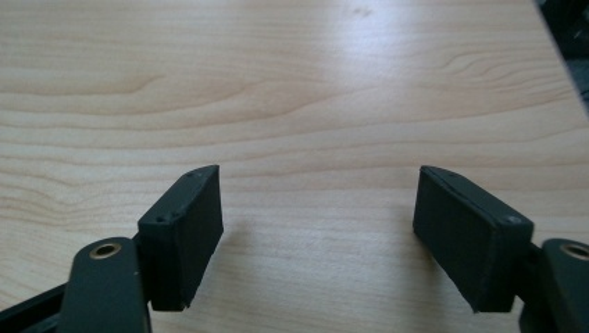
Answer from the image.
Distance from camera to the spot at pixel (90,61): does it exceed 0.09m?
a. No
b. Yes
b
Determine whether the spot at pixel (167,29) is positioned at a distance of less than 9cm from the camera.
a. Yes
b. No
b
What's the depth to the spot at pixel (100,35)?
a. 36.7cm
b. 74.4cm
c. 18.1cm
c
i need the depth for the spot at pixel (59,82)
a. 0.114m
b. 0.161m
b
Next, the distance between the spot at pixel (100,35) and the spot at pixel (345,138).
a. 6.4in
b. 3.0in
a
